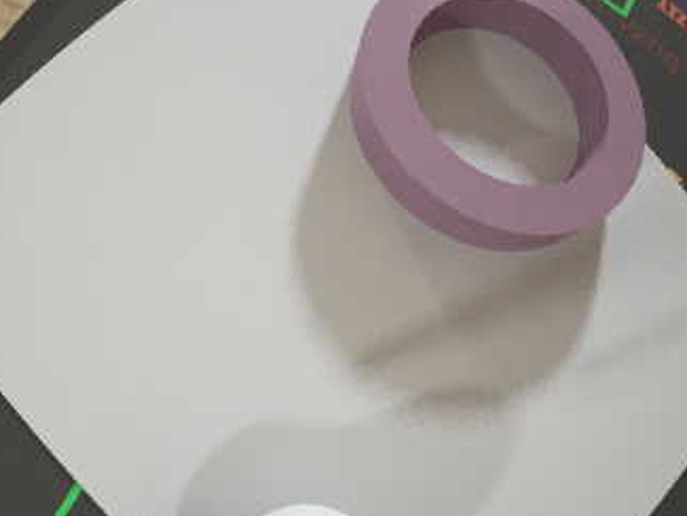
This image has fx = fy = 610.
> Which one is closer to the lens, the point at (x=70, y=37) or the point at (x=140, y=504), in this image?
the point at (x=140, y=504)
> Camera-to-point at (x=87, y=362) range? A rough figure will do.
185 mm
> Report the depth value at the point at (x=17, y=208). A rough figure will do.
193 mm
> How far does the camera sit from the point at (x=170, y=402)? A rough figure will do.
186 mm
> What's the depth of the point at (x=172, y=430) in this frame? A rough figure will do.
184 mm
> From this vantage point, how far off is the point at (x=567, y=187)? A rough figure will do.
195 mm
